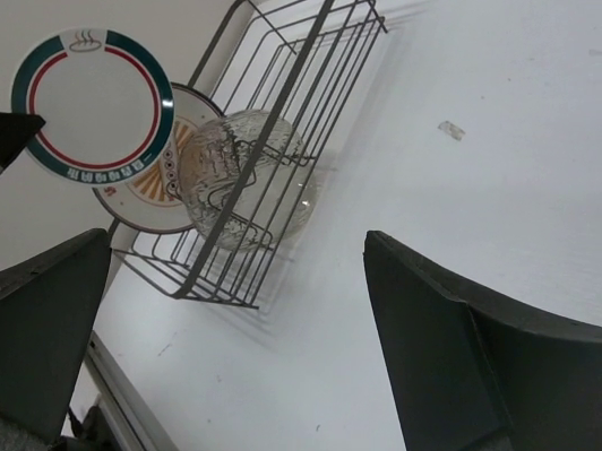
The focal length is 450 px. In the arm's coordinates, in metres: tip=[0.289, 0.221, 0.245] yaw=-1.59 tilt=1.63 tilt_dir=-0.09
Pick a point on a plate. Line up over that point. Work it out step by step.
Plate: pixel (100, 89)
Going straight down, the gripper lands at: (525, 405)
Offset right in the picture ~ -0.233 m
Offset up in the picture ~ 0.338 m
Picture right, in the arm's axes = (cos(yaw), sin(yaw)) = (cos(-1.59), sin(-1.59)) = (-0.019, -1.000)
Picture up, in the arm's axes = (-sin(yaw), cos(yaw)) = (1.000, -0.019)
Move = offset right * picture right + offset up * picture up = -0.233 * (-0.019, -1.000) + 0.338 * (1.000, -0.019) = (0.342, 0.227) m
New position = tip + move = (0.289, 0.221) + (0.342, 0.227) = (0.631, 0.448) m
Distance to move = sqrt(0.342**2 + 0.227**2) = 0.410 m
Lined up to begin with (within 0.02 m)? 0.410 >= 0.02, so no
